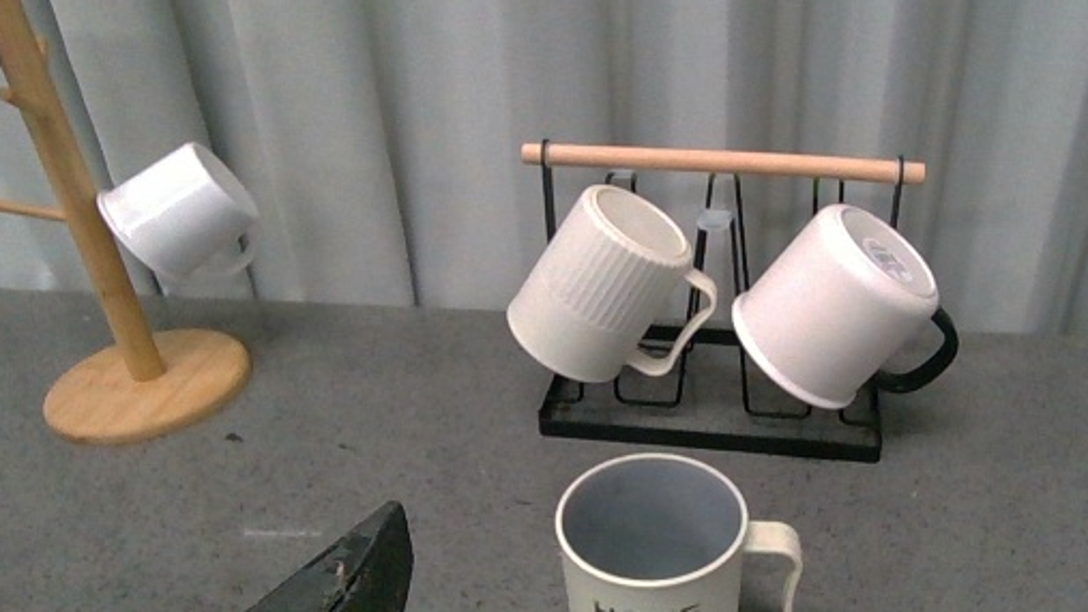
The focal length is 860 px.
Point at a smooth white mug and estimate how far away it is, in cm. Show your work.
Position in the image: (185, 209)
Endpoints: (152, 165), (217, 274)
Span in the image = sqrt((217 - 152)**2 + (274 - 165)**2) = 127 px
Physical span ~ 8.6 cm
Depth = focal length * physical span / span in the image = 860 * 8.6 / 127 = 58.2 cm
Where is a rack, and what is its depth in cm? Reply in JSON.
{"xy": [719, 402], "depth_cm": 59.9}
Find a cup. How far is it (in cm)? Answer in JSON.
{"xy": [657, 531], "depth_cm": 42.8}
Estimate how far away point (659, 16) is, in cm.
60.6
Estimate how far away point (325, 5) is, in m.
0.59
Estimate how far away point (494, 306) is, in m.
0.72
